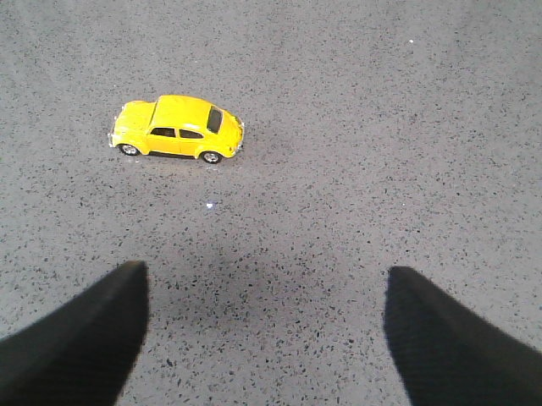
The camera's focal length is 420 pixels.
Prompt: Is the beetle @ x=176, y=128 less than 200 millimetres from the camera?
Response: no

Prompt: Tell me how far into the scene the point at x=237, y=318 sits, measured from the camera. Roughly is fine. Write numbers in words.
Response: two hundred eighty-one millimetres

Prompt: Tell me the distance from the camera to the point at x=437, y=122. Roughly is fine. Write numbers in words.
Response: three hundred eighty-one millimetres

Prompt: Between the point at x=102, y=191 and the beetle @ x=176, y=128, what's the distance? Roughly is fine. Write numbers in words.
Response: seventy-eight millimetres

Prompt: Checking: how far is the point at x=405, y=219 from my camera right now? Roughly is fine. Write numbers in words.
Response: three hundred twenty-six millimetres

